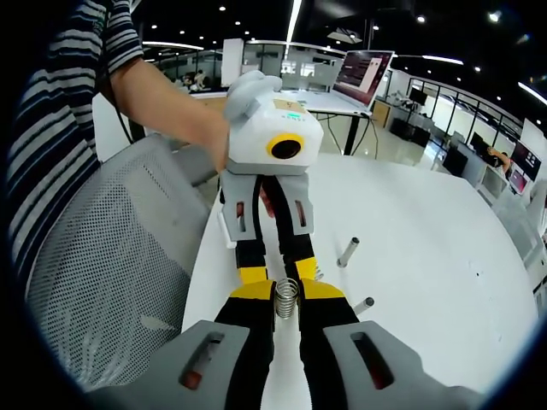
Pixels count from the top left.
[request] Find the distance between the point at <232, 58> and the camera. Answer in a sentence.
[reply] From where the picture was taken, the point at <232, 58> is about 3.59 m away.
[request] How far is the point at <191, 63> to the point at <255, 55>? Answer in a sentence.
[reply] Going straight from the point at <191, 63> to the point at <255, 55> covers 1.76 m.
[request] Which would the camera see as farther away: the point at <273, 265> or the point at <191, 63>? Answer in a sentence.
[reply] Depth comparison of the point at <273, 265> and the point at <191, 63>: the farther is the point at <191, 63>.
[request] Compute the depth of the point at <384, 118> in camera coordinates. Answer in a sentence.
[reply] The camera is separated from the point at <384, 118> by 3.88 m.
[request] How far does the point at <398, 184> lie from the point of view of this shot? Answer in a sentence.
[reply] From where the picture was taken, the point at <398, 184> is about 0.45 m away.
[request] From where this photo was taken, how far away is the point at <333, 56>? Use a full sentence.
[reply] The camera's distance to the point at <333, 56> comes out to 3.59 m.
[request] Give the depth of the point at <255, 55> relative to the camera. Use a full sentence.
[reply] The camera's distance to the point at <255, 55> comes out to 3.70 m.
